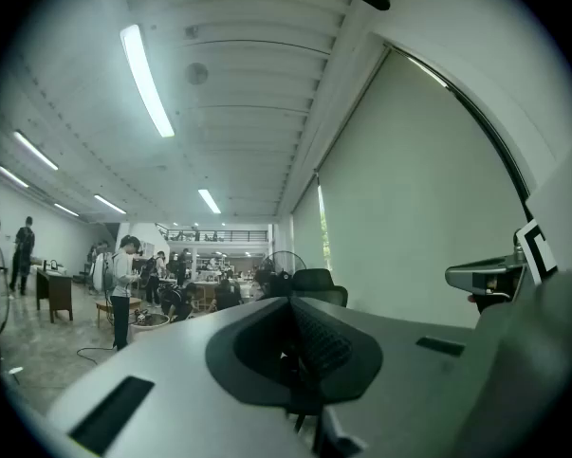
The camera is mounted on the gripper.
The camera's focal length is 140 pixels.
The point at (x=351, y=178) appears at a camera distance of 140 cm.
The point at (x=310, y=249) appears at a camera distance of 251 cm.
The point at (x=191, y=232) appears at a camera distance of 415 cm.
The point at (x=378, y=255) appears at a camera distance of 102 cm.
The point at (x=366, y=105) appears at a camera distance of 102 cm.
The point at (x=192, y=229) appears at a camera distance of 418 cm.
